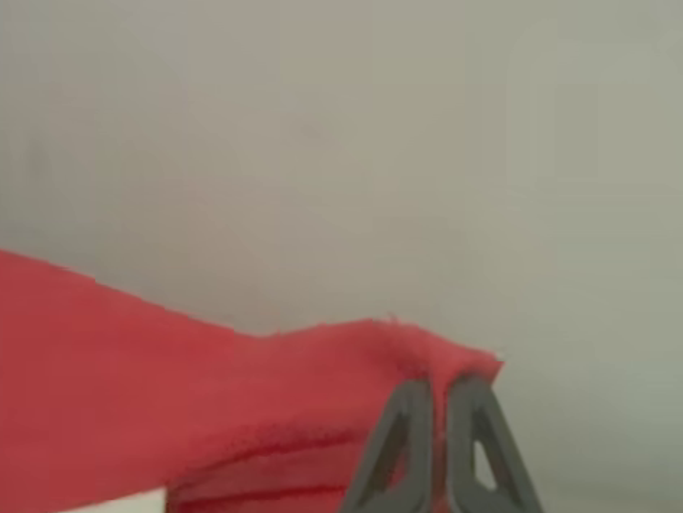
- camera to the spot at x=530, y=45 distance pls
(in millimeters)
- That's 261 millimeters.
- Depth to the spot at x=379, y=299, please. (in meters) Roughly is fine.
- It's roughly 0.33 meters from the lens.
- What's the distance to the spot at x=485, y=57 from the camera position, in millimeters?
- Roughly 267 millimeters from the viewpoint.
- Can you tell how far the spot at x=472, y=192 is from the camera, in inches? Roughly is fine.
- Looks like 11 inches.
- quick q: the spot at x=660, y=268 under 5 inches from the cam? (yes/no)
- no
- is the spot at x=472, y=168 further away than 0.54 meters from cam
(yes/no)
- no
